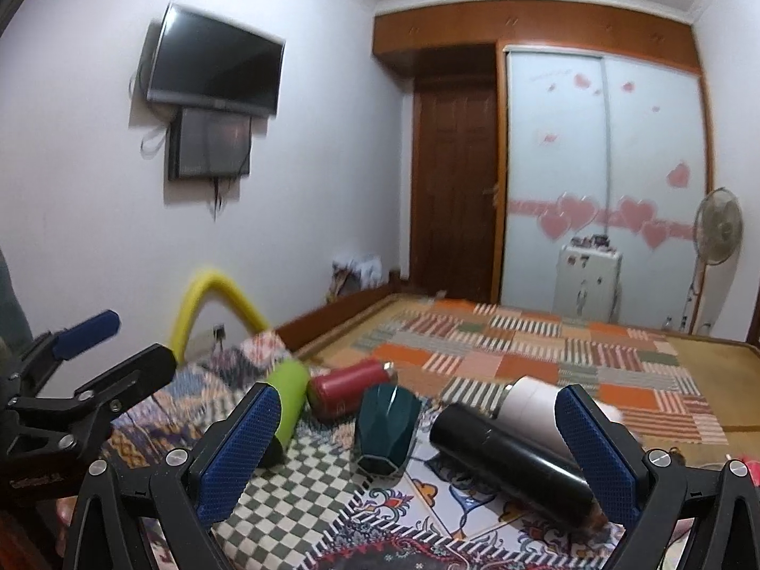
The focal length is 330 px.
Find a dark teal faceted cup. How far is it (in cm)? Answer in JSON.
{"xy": [385, 429], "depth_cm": 31.2}
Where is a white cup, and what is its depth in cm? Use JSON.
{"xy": [532, 398], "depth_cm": 32.6}
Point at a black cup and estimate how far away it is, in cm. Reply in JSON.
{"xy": [510, 463], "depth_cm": 26.4}
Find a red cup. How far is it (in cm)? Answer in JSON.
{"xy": [346, 388], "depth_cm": 40.6}
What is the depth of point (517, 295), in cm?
223.1
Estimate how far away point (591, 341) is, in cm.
110.1
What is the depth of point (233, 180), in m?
1.28
